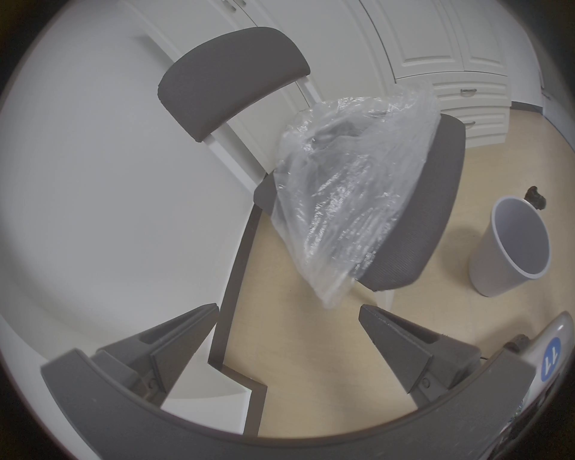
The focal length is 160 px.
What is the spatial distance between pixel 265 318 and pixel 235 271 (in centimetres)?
31.1

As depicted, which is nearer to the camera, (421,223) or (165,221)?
(421,223)

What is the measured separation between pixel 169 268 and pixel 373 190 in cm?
71.2

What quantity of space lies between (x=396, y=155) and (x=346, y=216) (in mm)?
101

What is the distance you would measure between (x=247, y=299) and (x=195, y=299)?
0.26 meters

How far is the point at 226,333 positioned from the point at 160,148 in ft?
3.14

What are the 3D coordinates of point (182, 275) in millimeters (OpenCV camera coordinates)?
(-444, 190, 571)

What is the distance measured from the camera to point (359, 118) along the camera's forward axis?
0.20 m

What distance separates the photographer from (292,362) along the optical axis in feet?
1.53

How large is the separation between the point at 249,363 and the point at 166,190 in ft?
2.76

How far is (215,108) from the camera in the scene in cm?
26.0

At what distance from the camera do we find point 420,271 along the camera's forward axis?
4.58 inches

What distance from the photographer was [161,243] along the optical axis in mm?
522

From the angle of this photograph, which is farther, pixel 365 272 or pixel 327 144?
pixel 327 144

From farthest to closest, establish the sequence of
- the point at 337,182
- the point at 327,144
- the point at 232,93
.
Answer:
the point at 232,93, the point at 327,144, the point at 337,182

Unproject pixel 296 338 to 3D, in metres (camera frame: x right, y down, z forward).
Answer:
(0.034, 0.411, 0.521)

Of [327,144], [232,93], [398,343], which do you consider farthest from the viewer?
[232,93]

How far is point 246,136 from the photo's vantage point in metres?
0.73

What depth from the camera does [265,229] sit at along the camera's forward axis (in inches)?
39.54

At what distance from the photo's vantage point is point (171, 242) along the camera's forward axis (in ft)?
1.84

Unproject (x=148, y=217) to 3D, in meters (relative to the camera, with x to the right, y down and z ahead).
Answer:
(-0.549, -0.053, 0.489)

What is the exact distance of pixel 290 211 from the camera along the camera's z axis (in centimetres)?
17.6

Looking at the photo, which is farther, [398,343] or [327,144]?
[327,144]
